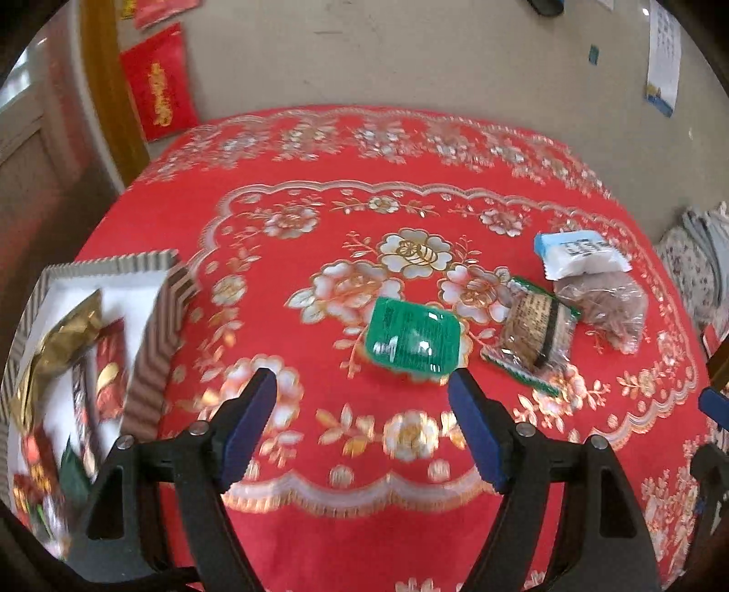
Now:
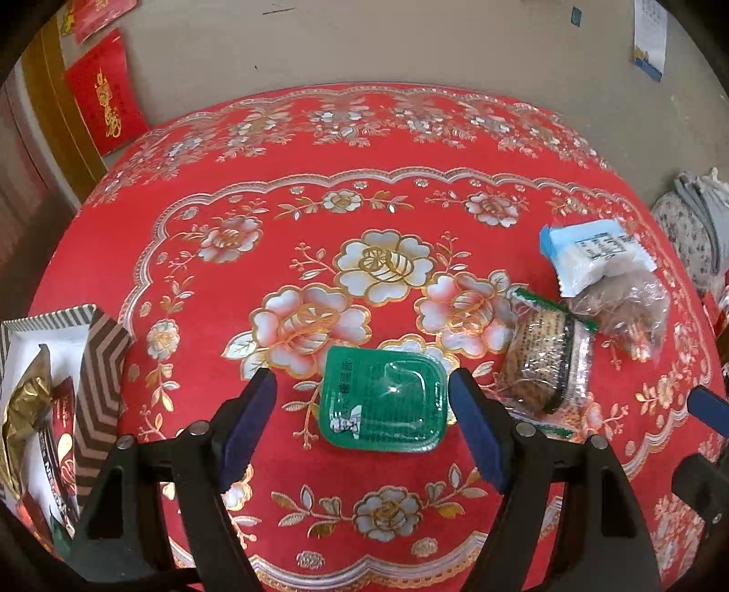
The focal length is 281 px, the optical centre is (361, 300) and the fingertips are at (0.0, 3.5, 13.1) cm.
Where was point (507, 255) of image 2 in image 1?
[510, 257]
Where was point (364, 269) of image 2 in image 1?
[400, 255]
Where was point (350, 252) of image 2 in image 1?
[390, 242]
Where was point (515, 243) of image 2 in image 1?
[518, 249]
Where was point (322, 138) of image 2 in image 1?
[366, 153]
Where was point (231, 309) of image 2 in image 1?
[293, 272]
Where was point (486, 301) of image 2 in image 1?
[491, 287]
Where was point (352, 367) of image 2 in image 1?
[393, 311]
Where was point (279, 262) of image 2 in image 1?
[334, 242]
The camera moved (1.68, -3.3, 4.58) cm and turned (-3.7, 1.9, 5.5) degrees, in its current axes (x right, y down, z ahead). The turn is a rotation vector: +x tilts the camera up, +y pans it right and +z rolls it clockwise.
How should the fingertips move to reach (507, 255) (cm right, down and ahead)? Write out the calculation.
Match in image 1: (510, 257)
Lens distortion: too large to triangulate
Depth by eye: about 17.2 cm
Right of the camera: about 10.0 cm
Down from the camera: about -3.1 cm
From the fingertips = (right, down, depth) - fingertips = (10.0, -3.1, 17.2) - (0.0, 3.5, 13.1) = (10.0, -6.6, 4.1) cm
Would the fingertips close on that exact spot? no
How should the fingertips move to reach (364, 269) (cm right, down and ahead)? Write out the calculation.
Match in image 1: (400, 255)
Lens distortion: small
Without the rotation = (400, 255) rotated by (3.7, -1.9, -5.5) degrees = (386, 233)
Shift in y = 233 - 269 = -36 px
Pixels from centre = 233 - 300 = -67 px
Depth = (focal length * move down - pixels from centre * move ahead) / shift = (281 * (-3.3) - (-67) * 4.58) / (-36) = (-927.3 - (-306.86)) / (-36) = -620.44 / (-36) = 17.2 cm
Right of the camera = (x - centre x) * depth / focal length = (364 - 361) * 17.2 / 281 = 0.2 cm
Down from the camera = (y - centre y) * depth / focal length = (269 - 300) * 17.2 / 281 = -1.9 cm
From the fingertips = (right, down, depth) - fingertips = (0.2, -1.9, 17.2) - (0.0, 3.5, 13.1) = (0.2, -5.4, 4.1) cm
Would the fingertips close on that exact spot? no
